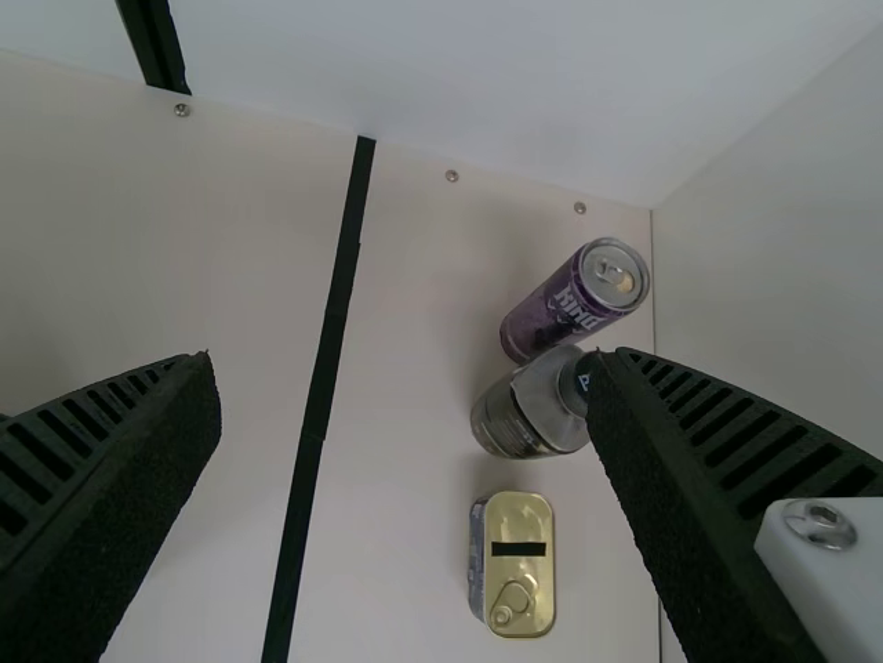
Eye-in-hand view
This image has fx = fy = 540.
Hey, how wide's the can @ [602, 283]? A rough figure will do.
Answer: About 0.05 meters.
